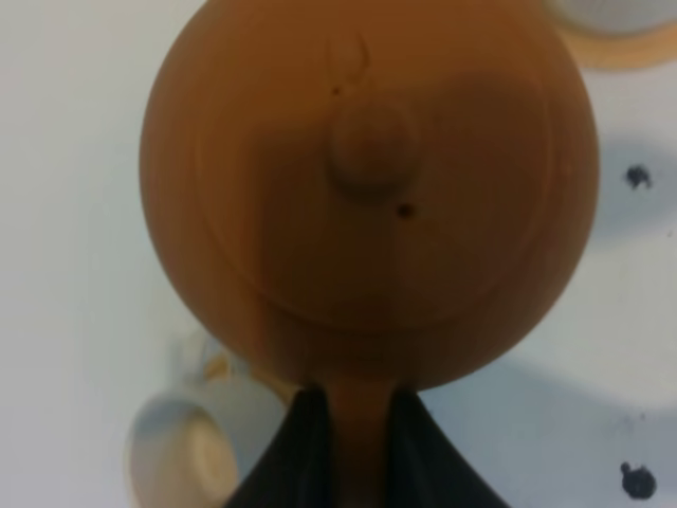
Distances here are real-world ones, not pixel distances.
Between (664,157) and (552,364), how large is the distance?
72 mm

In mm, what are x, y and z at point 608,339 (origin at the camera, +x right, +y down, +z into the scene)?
(83, 27, 198)

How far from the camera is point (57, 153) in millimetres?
380

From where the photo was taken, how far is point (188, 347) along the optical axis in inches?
12.06

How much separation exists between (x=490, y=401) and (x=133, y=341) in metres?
0.190

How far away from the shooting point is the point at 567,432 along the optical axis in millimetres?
204

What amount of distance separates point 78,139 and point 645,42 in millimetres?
293

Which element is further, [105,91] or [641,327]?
[105,91]

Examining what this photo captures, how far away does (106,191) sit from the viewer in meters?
0.349

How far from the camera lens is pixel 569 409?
0.669 feet

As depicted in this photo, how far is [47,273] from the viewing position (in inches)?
14.93

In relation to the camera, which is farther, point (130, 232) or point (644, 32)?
point (130, 232)

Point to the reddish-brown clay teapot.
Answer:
[370,180]

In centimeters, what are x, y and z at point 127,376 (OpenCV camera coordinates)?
(-10.6, 6.5, 33.1)

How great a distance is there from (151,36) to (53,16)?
9.9cm

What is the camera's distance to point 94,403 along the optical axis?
345mm

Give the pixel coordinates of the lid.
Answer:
(370, 153)

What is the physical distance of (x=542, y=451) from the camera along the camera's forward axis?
0.683 feet
